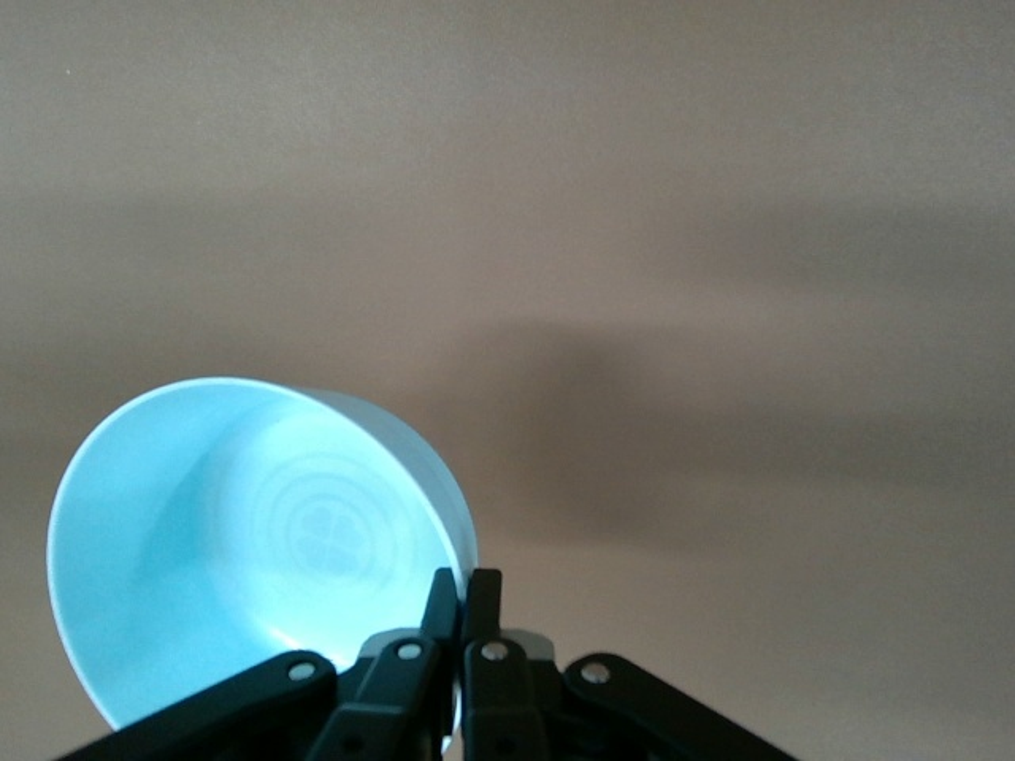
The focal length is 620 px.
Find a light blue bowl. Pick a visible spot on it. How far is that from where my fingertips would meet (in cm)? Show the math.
Where the fingertips would meet: at (471, 606), depth ≈ 16.4 cm
Light blue bowl: at (241, 522), depth ≈ 19.2 cm
Forward = object depth − fingertip depth = 19.2 − 16.4 = 2.8 cm
Right of the fingertips ≈ -7.4 cm
Down from the fingertips ≈ -1.6 cm
Straight-line distance = √(forward² + right² + down²) = √(2.8² + (-7.4)² + (-1.6)²) = 8.1 cm
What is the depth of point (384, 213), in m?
0.290
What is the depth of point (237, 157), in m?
0.294
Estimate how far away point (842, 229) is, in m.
0.264
